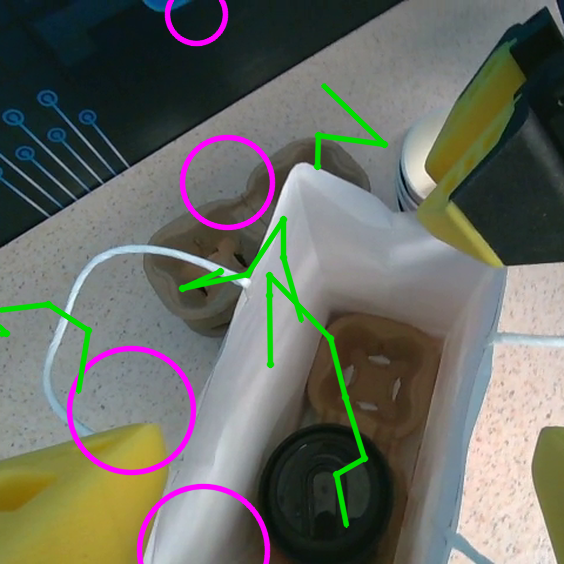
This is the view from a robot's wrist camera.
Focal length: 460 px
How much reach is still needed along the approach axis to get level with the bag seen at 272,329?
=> About 15.4 centimeters
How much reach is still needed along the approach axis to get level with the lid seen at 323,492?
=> About 13.1 centimeters
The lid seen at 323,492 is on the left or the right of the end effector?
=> Left
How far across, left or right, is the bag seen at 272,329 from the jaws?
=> Left 4.4 centimeters
